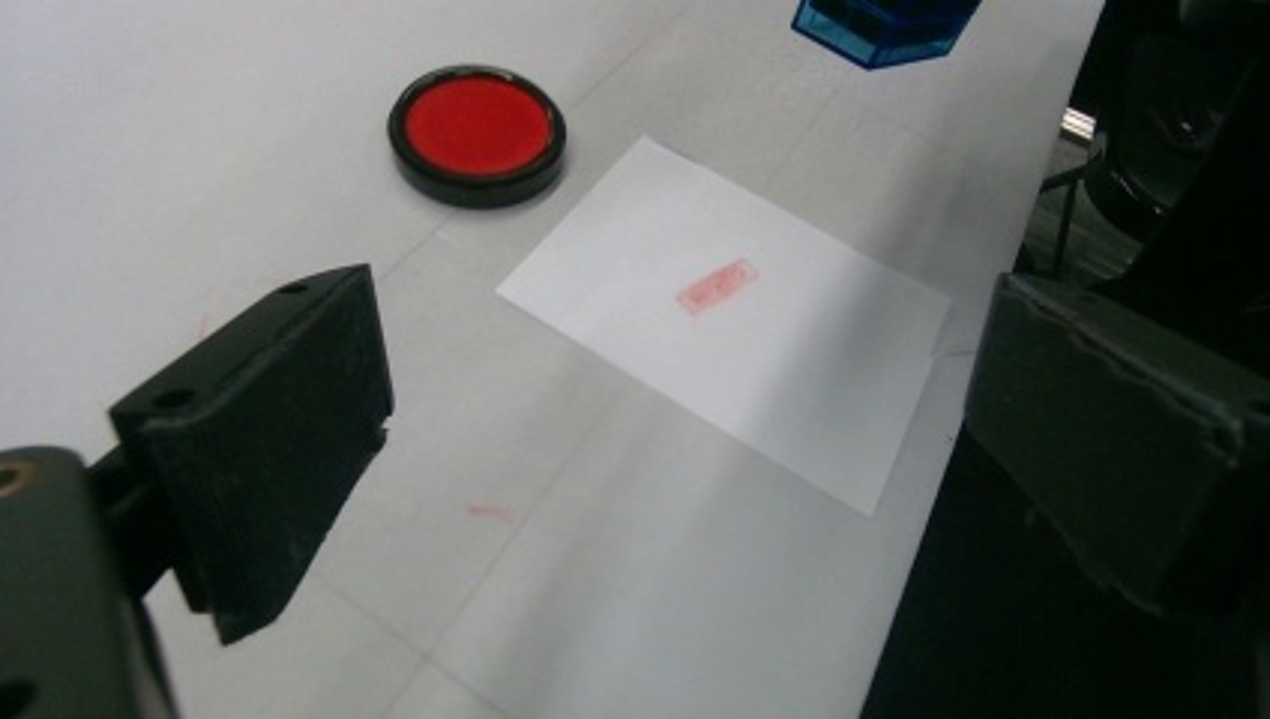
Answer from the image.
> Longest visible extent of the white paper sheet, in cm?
14.7 cm.
